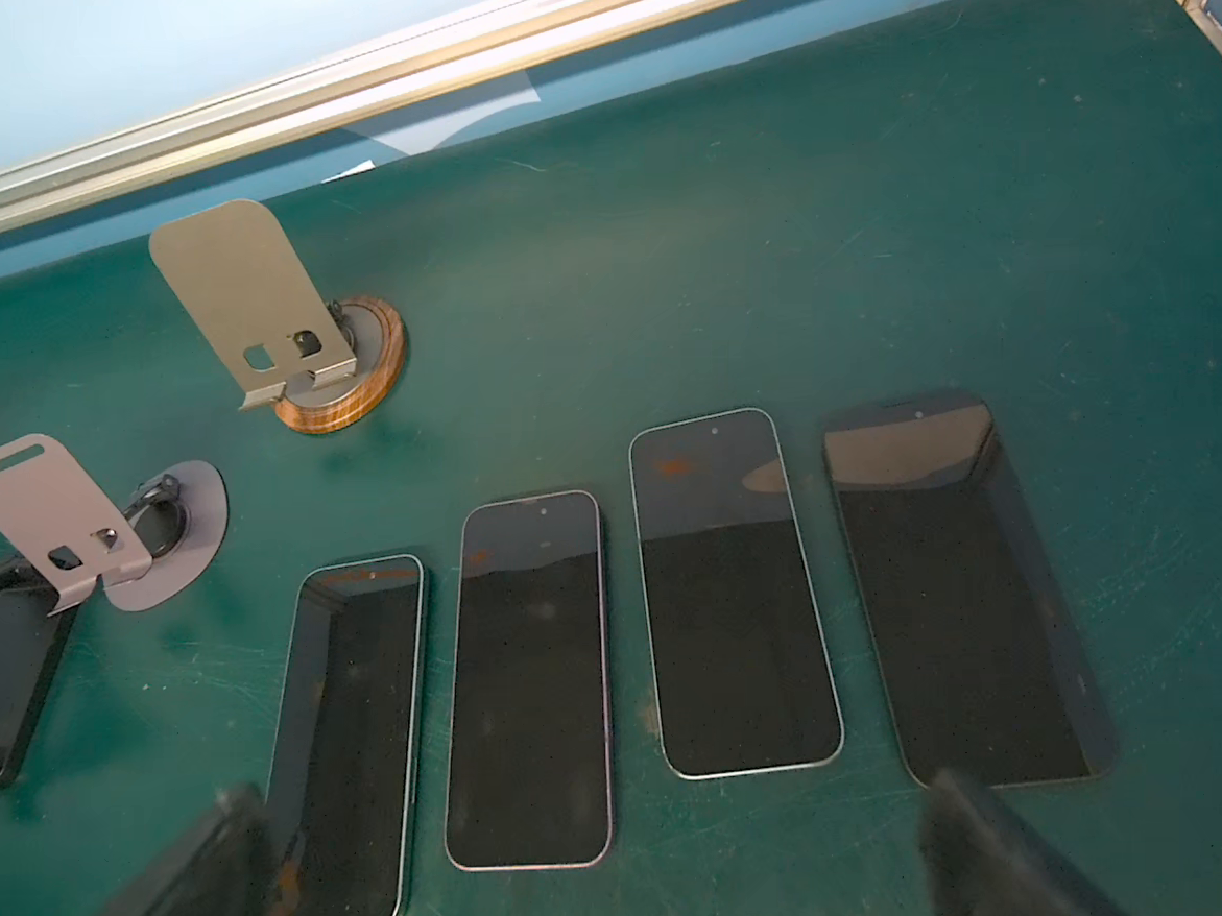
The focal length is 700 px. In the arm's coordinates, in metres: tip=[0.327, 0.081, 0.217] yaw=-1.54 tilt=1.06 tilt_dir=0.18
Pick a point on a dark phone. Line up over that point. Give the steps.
Dark phone: pixel (991, 693)
Where the gripper would land: (725, 867)
Error right in the image: about 0.105 m
Error up in the image: about 0.050 m
Image right, in the arm's axes = (cos(yaw), sin(yaw)) = (cos(-1.54), sin(-1.54)) = (0.031, -1.000)
Image up, in the arm's axes = (-sin(yaw), cos(yaw)) = (1.000, 0.031)
Move = error right * image right + error up * image up = 0.105 * (0.031, -1.000) + 0.050 * (1.000, 0.031) = (0.053, -0.103) m
New position = tip + move = (0.327, 0.081) + (0.053, -0.103) = (0.380, -0.022) m
Distance to move = sqrt(0.053^2 + (-0.103)^2) = 0.116 m
Lined up already (within 0.02 m)? 0.116 >= 0.02, so no
